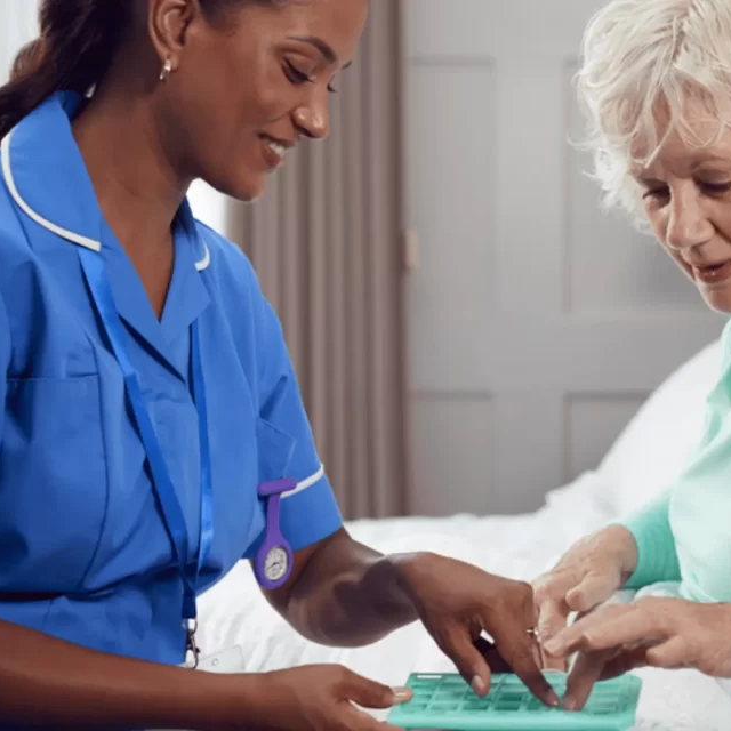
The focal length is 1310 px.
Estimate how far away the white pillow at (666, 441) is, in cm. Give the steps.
Endpoints: (722, 353), (606, 506)
Actual size ≈ 34.1 cm
Size in pixels = √((722 − 606)² + (506 − 353)²) = 192 px
Distance from the camera = focal length × actual size ÷ size in pixels = 1310 × 34.1 ÷ 192 = 232.7 cm
